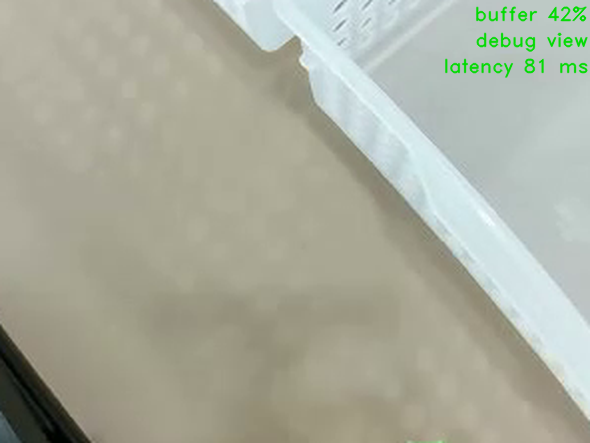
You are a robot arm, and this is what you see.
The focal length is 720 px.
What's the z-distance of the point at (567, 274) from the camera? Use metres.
about 0.245m
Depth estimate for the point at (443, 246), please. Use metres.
about 0.249m
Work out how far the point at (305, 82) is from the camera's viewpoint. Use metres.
about 0.260m
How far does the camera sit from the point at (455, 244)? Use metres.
about 0.238m
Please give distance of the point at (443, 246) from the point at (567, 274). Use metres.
about 0.046m
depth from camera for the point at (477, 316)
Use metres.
about 0.244m
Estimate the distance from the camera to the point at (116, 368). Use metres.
about 0.240m
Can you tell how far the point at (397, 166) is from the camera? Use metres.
about 0.213m
